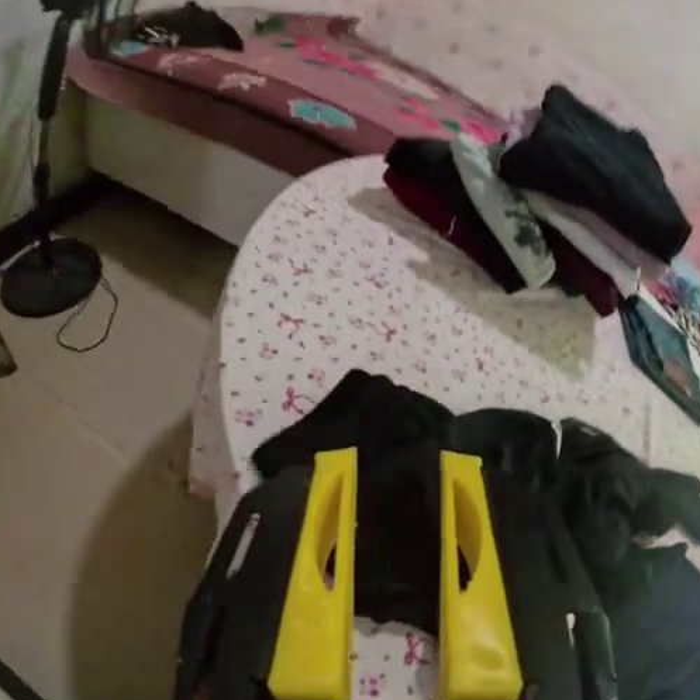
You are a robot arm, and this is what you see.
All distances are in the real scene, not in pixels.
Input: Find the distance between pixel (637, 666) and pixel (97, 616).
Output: 121.2 cm
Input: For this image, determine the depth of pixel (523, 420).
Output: 39.3 cm
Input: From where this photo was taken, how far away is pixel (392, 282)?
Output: 54.4 cm
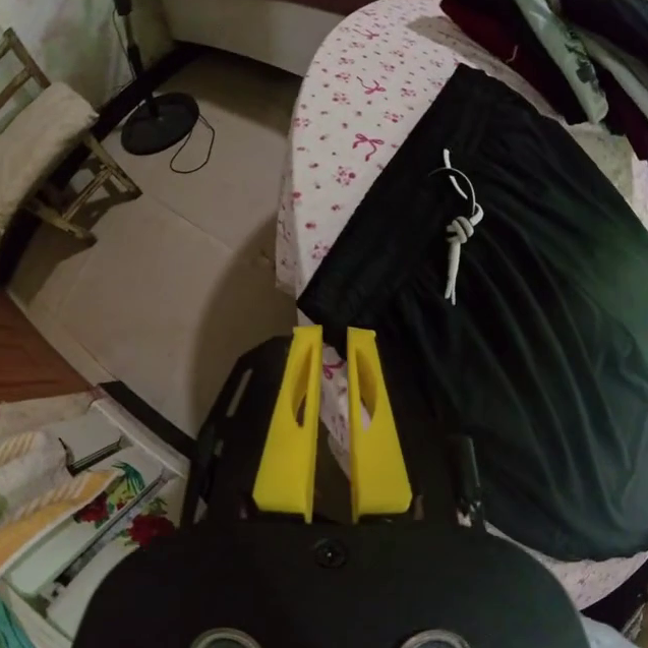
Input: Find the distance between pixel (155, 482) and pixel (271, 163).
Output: 129.0 cm
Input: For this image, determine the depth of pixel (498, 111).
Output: 24.3 cm
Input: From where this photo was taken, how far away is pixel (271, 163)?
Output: 119.0 cm
